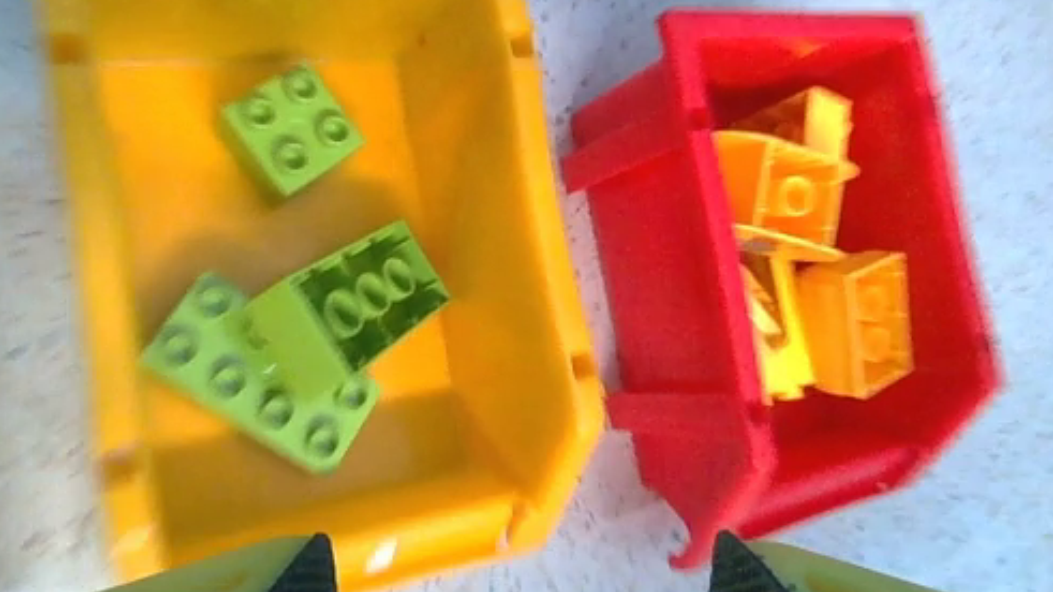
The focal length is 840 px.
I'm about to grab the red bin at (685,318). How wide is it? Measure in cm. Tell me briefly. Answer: From the image, the width of the red bin at (685,318) is estimated at 13.1 centimetres.
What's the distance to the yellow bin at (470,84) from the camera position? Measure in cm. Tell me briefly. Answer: The range from the camera to the yellow bin at (470,84) is 24.3 centimetres.
